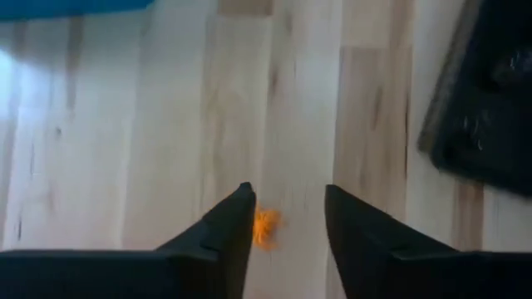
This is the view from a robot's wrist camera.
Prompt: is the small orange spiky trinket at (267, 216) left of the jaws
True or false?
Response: True.

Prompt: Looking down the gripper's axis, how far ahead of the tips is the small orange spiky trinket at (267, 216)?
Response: 47 mm.

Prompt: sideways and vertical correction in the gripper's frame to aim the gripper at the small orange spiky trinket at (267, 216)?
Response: Left: 11 mm; down: 40 mm.

